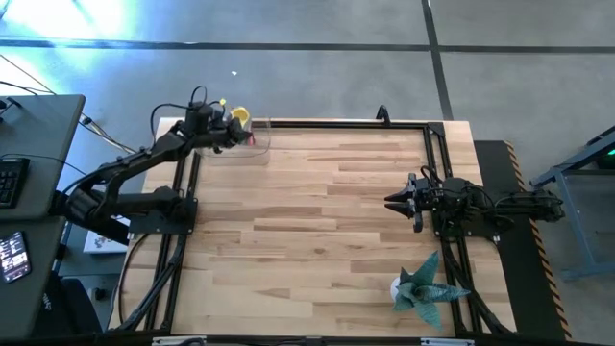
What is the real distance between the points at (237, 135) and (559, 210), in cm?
94.9
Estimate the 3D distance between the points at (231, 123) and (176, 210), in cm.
32.0
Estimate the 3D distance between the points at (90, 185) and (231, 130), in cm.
37.1
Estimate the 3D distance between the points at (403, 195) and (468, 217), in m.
0.20
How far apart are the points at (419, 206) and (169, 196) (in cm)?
72.2
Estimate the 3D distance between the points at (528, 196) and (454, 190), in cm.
24.3
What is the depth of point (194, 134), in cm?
83.5
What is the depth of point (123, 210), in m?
0.77
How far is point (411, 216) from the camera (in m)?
0.88
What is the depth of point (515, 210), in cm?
89.5
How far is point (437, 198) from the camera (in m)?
0.85
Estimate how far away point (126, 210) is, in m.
0.78
